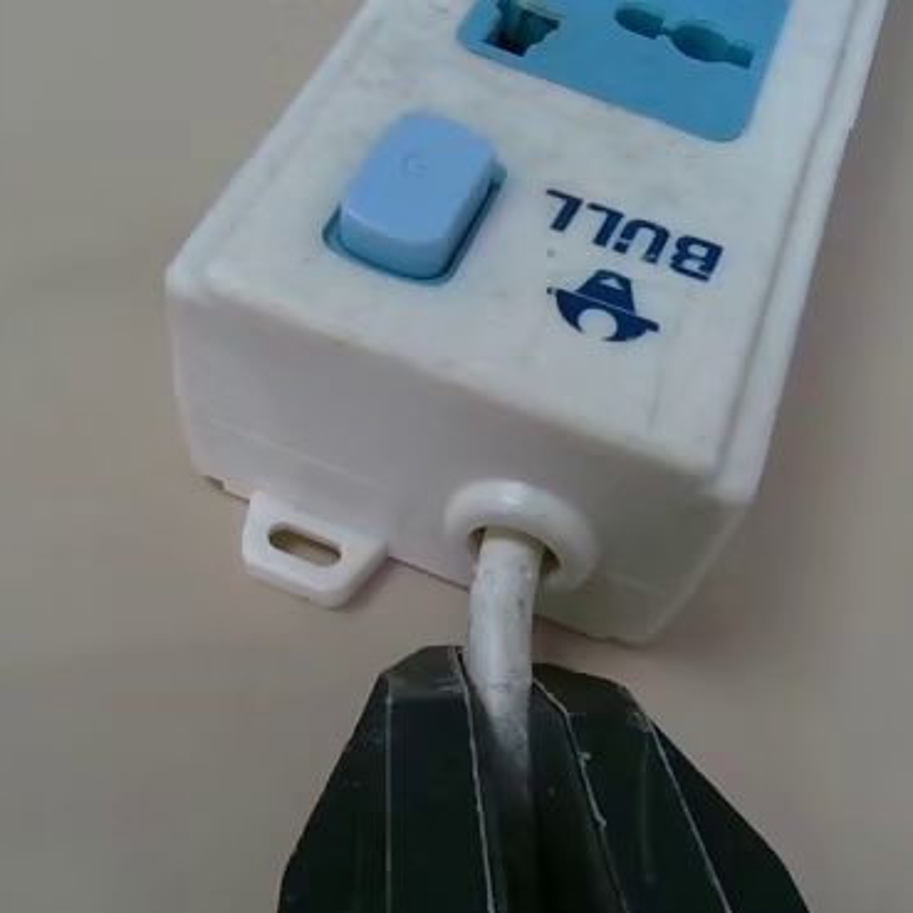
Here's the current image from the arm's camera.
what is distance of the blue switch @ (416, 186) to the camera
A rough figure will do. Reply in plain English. It's roughly 10 centimetres from the lens.
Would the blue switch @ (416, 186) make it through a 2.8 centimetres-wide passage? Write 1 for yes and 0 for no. 1
